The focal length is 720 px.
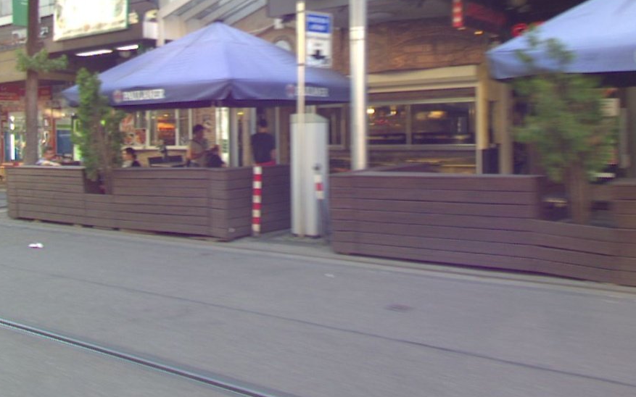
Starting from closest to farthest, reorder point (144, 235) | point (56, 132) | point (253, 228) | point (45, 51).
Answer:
point (253, 228), point (144, 235), point (45, 51), point (56, 132)

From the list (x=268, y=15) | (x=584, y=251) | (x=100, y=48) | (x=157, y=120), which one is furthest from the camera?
(x=157, y=120)

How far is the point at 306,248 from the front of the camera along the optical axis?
9384 mm

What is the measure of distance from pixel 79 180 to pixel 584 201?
8008mm

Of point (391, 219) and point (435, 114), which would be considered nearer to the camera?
point (391, 219)

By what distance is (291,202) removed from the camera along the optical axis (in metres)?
11.1

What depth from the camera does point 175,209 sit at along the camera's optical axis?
1065 centimetres

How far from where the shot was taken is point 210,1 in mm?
15063

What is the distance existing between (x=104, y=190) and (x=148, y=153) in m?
6.03

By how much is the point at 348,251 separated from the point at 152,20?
28.1ft

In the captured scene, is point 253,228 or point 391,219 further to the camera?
point 253,228

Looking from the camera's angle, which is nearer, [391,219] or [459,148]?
[391,219]

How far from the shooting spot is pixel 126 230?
11326 mm

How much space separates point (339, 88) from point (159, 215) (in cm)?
391

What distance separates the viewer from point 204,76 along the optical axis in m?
10.5

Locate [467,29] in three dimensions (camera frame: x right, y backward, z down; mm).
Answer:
(2657, -13027, -2961)

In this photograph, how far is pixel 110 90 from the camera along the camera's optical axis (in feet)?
38.0

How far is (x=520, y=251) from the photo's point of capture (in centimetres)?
770

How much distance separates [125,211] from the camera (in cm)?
1133

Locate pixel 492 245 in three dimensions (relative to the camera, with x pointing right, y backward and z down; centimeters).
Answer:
(181, -784, 47)

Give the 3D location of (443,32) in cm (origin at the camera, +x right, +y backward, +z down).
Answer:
(226, -1317, -294)

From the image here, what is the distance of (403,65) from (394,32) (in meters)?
0.62

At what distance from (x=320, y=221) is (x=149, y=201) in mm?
2788
